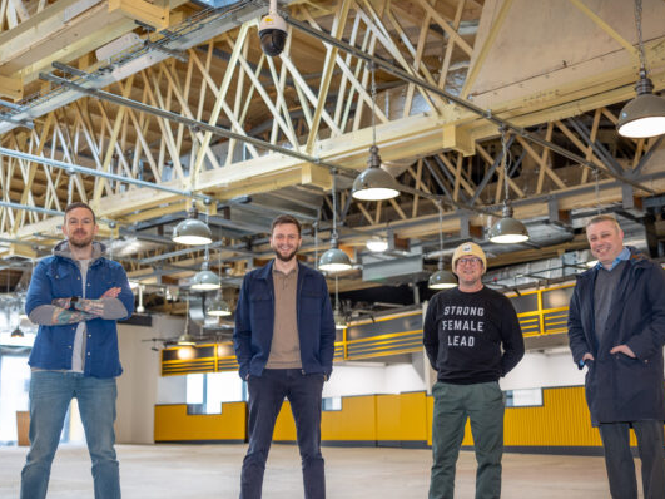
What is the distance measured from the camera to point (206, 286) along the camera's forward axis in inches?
475

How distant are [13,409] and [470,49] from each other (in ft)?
70.8

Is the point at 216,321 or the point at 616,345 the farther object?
the point at 216,321

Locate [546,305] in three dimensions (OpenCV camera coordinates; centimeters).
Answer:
(437, 114, 1501)

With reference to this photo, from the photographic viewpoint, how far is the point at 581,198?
12.4 m

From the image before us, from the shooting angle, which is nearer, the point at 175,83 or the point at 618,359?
the point at 618,359

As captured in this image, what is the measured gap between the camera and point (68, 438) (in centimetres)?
2613

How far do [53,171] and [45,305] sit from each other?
1281cm

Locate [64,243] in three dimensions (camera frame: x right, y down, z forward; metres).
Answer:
(-1.44, -0.03, 4.07)

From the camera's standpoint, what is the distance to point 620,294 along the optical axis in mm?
3921

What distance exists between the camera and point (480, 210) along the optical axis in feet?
42.4

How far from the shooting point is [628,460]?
152 inches

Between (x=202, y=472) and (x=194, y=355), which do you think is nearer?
(x=202, y=472)

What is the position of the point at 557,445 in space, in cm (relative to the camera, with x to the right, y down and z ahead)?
(434, 377, 1412)

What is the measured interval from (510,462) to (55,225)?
29.9 ft

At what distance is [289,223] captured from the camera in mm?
4215

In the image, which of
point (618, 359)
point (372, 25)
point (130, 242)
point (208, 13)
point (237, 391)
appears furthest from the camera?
point (237, 391)

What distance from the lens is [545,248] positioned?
16746 millimetres

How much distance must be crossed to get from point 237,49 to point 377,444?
12.2m

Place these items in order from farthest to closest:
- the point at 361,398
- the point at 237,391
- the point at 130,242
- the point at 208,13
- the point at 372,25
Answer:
the point at 237,391
the point at 361,398
the point at 130,242
the point at 372,25
the point at 208,13

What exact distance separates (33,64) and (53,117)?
5.04 m

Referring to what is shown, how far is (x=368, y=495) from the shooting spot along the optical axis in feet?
22.2

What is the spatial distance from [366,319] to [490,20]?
11877 mm
